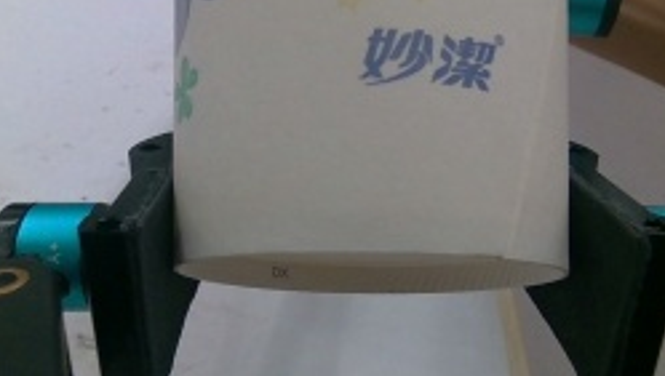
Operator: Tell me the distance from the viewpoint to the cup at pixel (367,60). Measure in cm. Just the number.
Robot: 6.1
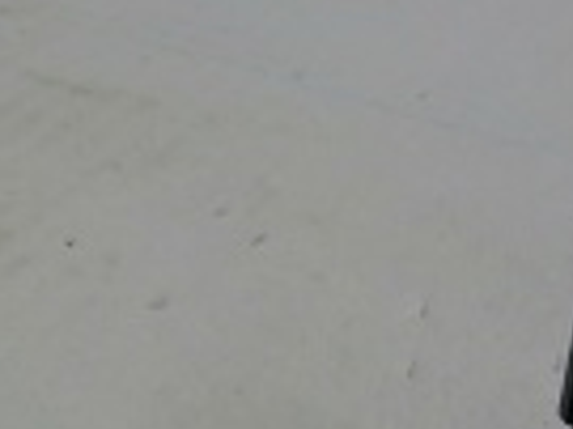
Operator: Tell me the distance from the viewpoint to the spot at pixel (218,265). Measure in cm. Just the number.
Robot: 20.5
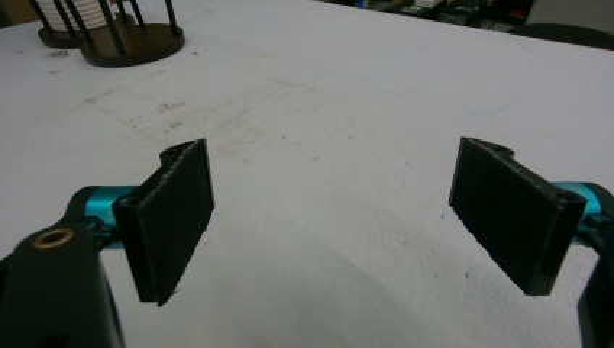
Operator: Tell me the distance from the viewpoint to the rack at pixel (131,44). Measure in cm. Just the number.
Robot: 33.4
